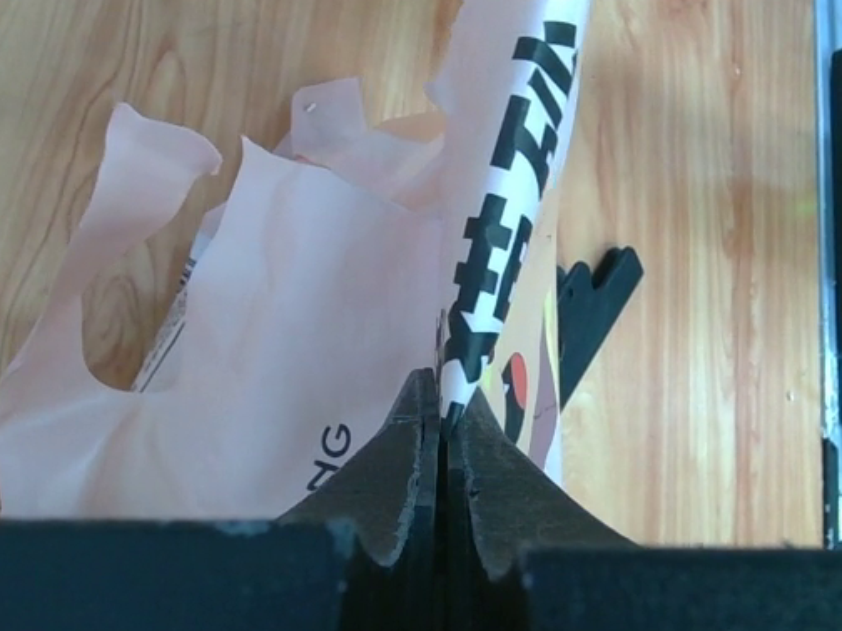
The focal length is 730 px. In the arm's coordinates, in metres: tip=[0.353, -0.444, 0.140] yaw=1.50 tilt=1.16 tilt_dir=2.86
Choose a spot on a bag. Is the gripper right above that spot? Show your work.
Bag: pixel (365, 246)
Where the gripper would land: (291, 418)
Offset right in the image ~ -0.013 m (as if seen from straight overhead; perspective puts the point's pixel right of the landing spot)
Offset up in the image ~ 0.032 m
Image right, in the arm's axes = (cos(yaw), sin(yaw)) = (cos(1.50), sin(1.50)) = (0.071, 0.997)
Image up, in the arm's axes = (-sin(yaw), cos(yaw)) = (-0.997, 0.071)
Move = offset right * image right + offset up * image up = -0.013 * (0.071, 0.997) + 0.032 * (-0.997, 0.071) = (-0.033, -0.011) m
New position = tip + move = (0.353, -0.444) + (-0.033, -0.011) = (0.320, -0.455) m
Length of the move = sqrt((-0.033)**2 + (-0.011)**2) = 0.035 m
Lined up (within 0.02 m)? 0.035 >= 0.02, so no
